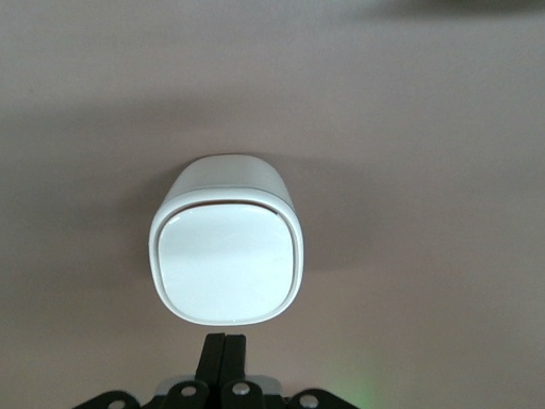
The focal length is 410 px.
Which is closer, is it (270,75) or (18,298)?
(270,75)

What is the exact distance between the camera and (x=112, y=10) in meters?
0.375

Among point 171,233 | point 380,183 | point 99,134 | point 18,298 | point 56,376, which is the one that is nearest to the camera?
point 171,233

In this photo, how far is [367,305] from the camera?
0.524m

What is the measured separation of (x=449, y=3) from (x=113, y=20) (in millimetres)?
317

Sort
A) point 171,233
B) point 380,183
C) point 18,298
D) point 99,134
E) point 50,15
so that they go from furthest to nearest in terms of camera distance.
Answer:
point 18,298, point 380,183, point 99,134, point 50,15, point 171,233

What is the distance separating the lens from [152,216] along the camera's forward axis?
0.461 meters

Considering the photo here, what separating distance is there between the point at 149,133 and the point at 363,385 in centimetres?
44.5

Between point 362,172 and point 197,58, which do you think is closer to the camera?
point 197,58

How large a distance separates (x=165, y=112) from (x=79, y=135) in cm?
9.6

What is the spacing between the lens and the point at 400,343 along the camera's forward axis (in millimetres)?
551

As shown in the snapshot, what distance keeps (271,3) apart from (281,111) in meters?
0.101

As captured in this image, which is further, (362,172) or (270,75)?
(362,172)

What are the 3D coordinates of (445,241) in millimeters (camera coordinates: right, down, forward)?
(204, 43, 492)

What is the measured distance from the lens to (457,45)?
0.404 m

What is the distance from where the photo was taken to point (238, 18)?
1.261 ft

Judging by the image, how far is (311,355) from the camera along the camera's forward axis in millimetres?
553

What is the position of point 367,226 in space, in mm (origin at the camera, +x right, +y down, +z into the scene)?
(109, 25, 479)

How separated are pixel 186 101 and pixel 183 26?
0.233ft

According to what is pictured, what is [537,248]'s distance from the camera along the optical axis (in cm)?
50.2

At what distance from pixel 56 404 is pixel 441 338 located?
1.782 feet

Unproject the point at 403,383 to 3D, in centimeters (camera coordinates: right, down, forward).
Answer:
(18.4, 25.2, 58.1)

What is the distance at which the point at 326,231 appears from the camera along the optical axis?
479mm
